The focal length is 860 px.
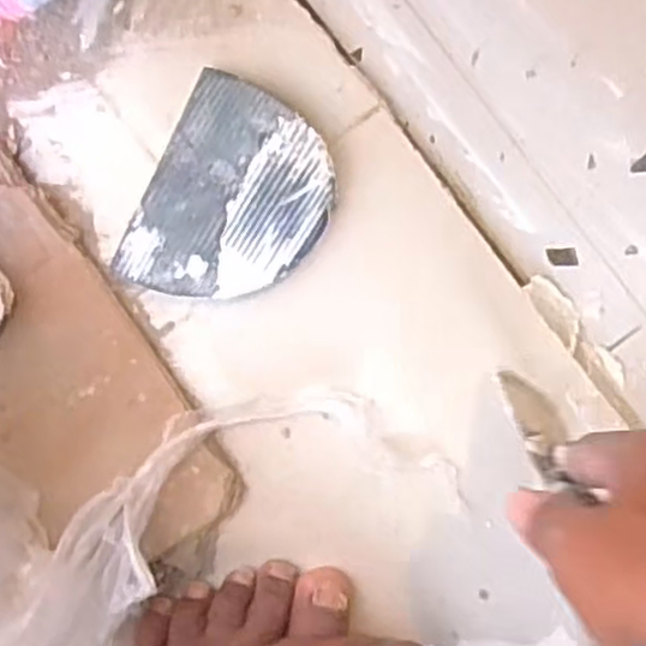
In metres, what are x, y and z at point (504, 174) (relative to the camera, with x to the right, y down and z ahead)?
(0.090, -0.074, 0.428)

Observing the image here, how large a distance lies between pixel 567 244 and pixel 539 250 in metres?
0.014

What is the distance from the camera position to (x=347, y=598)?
0.430 meters

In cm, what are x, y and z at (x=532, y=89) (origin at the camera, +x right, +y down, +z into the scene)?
(10.3, -11.5, 42.5)

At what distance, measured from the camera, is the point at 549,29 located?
422 mm

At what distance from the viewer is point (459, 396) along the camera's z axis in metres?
0.429

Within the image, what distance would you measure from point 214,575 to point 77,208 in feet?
0.631

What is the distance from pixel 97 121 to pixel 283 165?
0.095m

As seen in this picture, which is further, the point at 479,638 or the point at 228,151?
the point at 479,638

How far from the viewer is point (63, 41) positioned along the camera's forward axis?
1.319 ft

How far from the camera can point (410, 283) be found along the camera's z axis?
1.386 ft

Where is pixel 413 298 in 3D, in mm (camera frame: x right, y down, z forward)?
(44, -12, 423)

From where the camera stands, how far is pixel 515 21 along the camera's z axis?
16.60 inches

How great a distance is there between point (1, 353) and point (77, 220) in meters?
0.074

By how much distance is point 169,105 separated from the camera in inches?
15.93

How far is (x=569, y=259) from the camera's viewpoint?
1.423ft

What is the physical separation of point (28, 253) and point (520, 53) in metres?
0.259

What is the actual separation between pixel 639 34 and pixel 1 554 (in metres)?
0.397

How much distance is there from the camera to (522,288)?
426mm
